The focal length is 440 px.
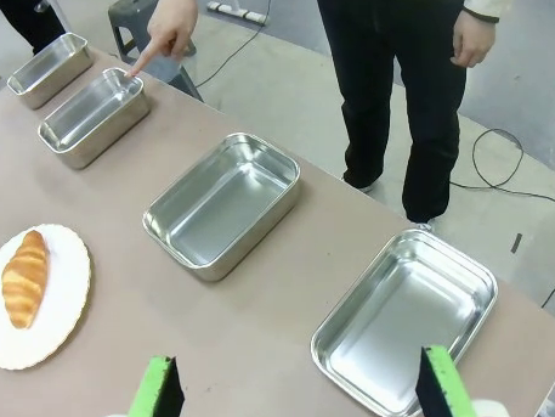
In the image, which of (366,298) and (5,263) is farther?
(5,263)

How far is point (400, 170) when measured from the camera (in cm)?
167.6

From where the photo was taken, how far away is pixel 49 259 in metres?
0.575

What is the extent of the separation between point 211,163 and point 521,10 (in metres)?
2.547

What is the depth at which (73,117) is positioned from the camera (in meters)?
0.730

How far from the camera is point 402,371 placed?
1.394 ft

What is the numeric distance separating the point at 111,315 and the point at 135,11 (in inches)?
64.75

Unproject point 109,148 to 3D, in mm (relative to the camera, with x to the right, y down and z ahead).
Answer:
(-278, -102, 692)

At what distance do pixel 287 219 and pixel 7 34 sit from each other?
3.303 metres

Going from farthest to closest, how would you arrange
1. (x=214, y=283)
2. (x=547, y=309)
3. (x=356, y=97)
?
(x=547, y=309), (x=356, y=97), (x=214, y=283)

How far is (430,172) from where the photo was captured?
1230 millimetres

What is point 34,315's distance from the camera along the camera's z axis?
20.60 inches

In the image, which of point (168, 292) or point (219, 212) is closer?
point (168, 292)

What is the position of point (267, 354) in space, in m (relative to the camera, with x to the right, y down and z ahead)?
(-0.011, 0.158, 0.459)

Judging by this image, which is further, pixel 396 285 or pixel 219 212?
pixel 219 212

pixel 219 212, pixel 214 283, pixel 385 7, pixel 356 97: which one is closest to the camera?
pixel 214 283

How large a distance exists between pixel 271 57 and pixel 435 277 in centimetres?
199.9

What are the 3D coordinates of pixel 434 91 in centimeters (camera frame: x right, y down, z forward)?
(36.4, -27.7, 96.0)

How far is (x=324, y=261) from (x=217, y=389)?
19.2cm

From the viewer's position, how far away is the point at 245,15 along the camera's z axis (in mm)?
2435

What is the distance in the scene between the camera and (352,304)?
0.444 meters

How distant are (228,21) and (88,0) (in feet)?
4.649

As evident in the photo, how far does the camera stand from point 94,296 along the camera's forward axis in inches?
21.14
